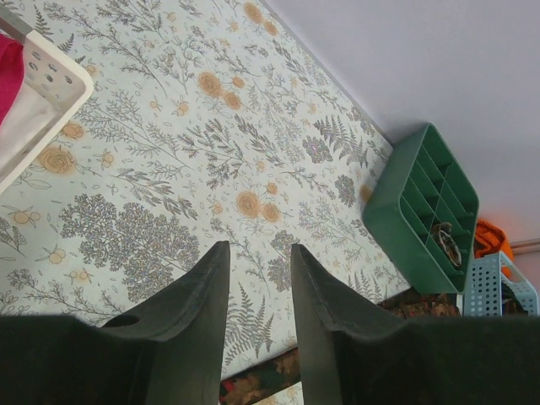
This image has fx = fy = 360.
Tell me how far into the scene the surface at x=402, y=55 sits, measured from the camera. Use m. Round it. ~0.68 m
Who's farther from the camera here, the surface at x=407, y=192 or the surface at x=243, y=42? The surface at x=407, y=192
How far is the surface at x=243, y=42 located from the surface at x=18, y=99? Use m. Round it. ~0.37 m
How far away does the surface at x=268, y=67 sit from the point where this was shot? Use m. Round it. ~0.61 m
How distant is the surface at x=348, y=179 from the surface at x=407, y=192? Use m. Round it. ~0.12 m
Between the surface at x=402, y=55 and the surface at x=268, y=67, how far is it? Use m. Round it. ~0.26 m
Compare the depth of the surface at x=110, y=264 and the surface at x=18, y=99; which is closer to the camera? The surface at x=18, y=99
